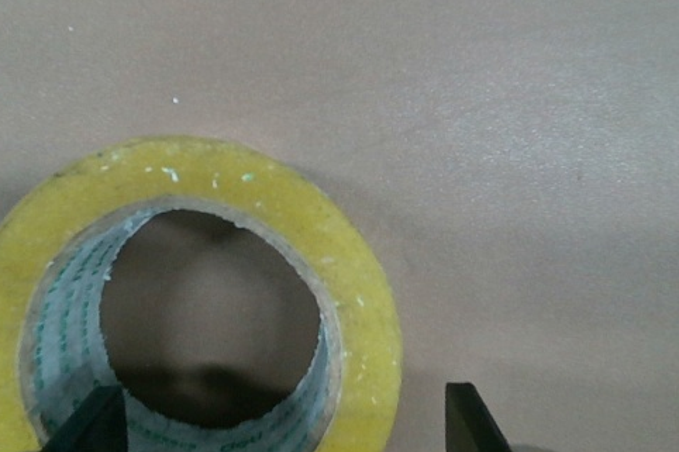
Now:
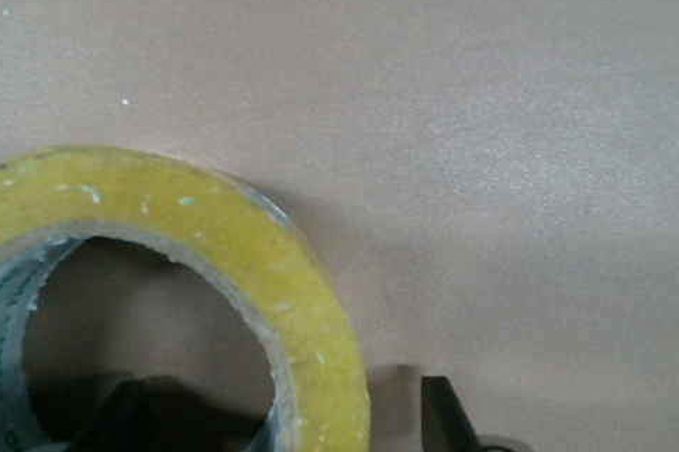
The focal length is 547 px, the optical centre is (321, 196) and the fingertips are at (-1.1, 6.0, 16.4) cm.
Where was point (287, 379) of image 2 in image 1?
[334, 320]
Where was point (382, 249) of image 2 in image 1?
[401, 218]
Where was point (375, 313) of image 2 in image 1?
[397, 273]
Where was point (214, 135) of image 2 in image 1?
[253, 125]
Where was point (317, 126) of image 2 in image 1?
[341, 113]
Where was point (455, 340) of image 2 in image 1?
[468, 294]
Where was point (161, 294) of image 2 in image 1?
[213, 264]
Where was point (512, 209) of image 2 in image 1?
[513, 178]
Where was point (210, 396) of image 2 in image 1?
[254, 362]
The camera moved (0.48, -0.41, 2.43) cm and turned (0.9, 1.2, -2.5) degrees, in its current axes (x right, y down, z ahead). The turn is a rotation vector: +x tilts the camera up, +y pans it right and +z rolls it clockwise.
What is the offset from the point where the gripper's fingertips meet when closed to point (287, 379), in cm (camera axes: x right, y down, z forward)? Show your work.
Match in image 1: (334, 320)
Lens distortion: small
With the camera's turn undone = (334, 320) rotated by (-0.9, -1.2, 2.5) degrees = (317, 329)
Parallax in y = 329 - 379 = -50 px
Pixels from centre = 329 - 196 = 133 px
Depth = (focal length * move down - pixels from centre * move ahead) / parallax = (547 * (-0.41) - 133 * 2.43) / (-50) = (-224.27 - 323.19) / (-50) = -547.46 / (-50) = 10.9 cm
Right of the camera = (x - centre x) * depth / focal length = (287 - 321) * 10.9 / 547 = -0.7 cm
Down from the camera = (y - centre y) * depth / focal length = (379 - 196) * 10.9 / 547 = 3.6 cm
From the fingertips = (right, down, depth) - fingertips = (-0.7, 3.6, 10.9) - (-1.1, 6.0, 16.4) = (0.4, -2.4, -5.5) cm
Between the fingers? no
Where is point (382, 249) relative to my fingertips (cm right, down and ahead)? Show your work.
Match in image 1: (401, 218)
Lens distortion: small
With the camera's turn undone = (401, 218) rotated by (-0.9, -1.2, 2.5) degrees = (388, 230)
Parallax in y = 230 - 249 = -19 px
Pixels from centre = 230 - 196 = 34 px
Depth = (focal length * move down - pixels from centre * move ahead) / parallax = (547 * (-0.41) - 34 * 2.43) / (-19) = (-224.27 - 82.62) / (-19) = -306.89 / (-19) = 16.2 cm
Right of the camera = (x - centre x) * depth / focal length = (382 - 321) * 16.2 / 547 = 1.8 cm
Down from the camera = (y - centre y) * depth / focal length = (249 - 196) * 16.2 / 547 = 1.6 cm
From the fingertips = (right, down, depth) - fingertips = (1.8, 1.6, 16.2) - (-1.1, 6.0, 16.4) = (2.9, -4.4, -0.2) cm
Between the fingers? no
